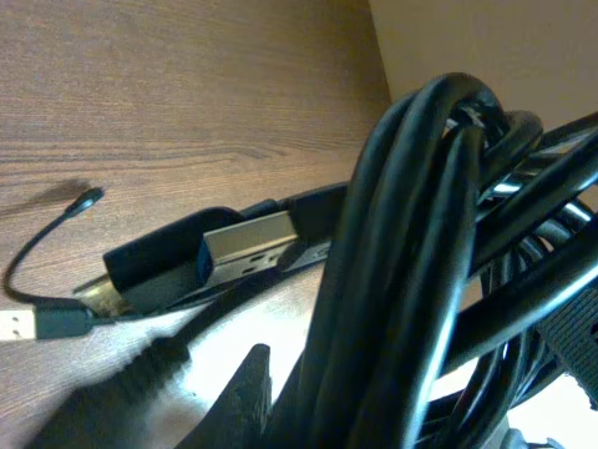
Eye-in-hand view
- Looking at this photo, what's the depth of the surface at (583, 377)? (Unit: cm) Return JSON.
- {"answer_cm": 10.7}
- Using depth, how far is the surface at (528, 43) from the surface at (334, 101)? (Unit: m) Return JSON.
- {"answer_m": 0.342}
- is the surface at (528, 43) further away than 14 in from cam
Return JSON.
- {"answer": true}
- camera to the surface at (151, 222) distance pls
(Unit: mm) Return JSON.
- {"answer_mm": 414}
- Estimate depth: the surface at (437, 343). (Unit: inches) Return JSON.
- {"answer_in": 2.4}
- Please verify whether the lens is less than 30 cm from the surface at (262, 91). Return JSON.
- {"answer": false}
